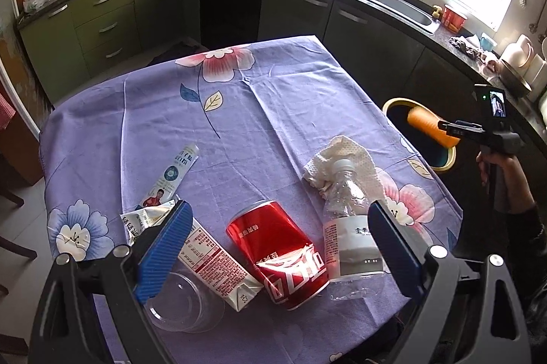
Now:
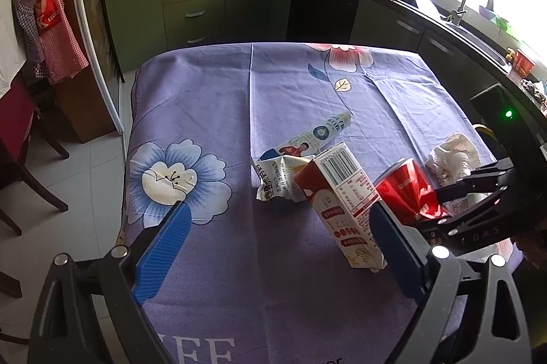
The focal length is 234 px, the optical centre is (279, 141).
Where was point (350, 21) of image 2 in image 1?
[258, 4]
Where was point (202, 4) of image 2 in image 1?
[113, 16]
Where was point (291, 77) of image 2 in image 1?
[162, 106]
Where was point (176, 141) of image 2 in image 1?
[72, 202]
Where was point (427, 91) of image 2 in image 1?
[320, 79]
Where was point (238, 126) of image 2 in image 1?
[113, 178]
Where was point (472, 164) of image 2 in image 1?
[361, 168]
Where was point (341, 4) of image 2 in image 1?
out of view
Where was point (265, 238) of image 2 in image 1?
hidden
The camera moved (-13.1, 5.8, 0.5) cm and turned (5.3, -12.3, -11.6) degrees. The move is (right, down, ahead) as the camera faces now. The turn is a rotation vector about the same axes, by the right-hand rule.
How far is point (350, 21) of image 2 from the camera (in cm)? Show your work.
Same point in image 1: (258, 4)
Lens distortion: too large to triangulate
Estimated depth: about 111.4 cm
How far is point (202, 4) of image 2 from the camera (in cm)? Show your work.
Same point in image 1: (113, 16)
Lens distortion: too large to triangulate
Estimated depth: about 141.9 cm
